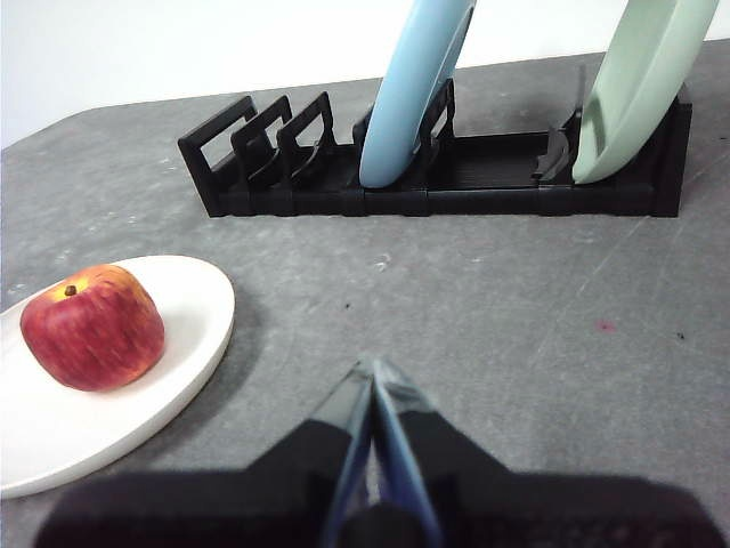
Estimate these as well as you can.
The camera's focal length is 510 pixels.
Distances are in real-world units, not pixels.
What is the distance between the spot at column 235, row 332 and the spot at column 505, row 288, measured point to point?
182 mm.
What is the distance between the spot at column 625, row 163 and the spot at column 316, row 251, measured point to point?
229 mm.
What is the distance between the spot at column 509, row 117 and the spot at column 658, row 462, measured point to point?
422 mm.
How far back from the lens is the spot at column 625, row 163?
336 mm.
